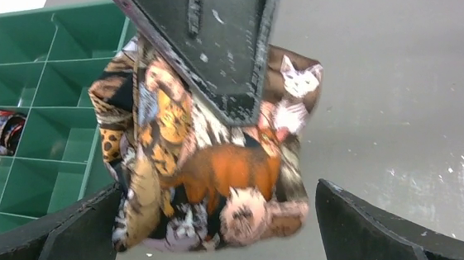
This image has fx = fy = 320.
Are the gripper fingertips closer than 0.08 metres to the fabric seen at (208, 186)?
Yep.

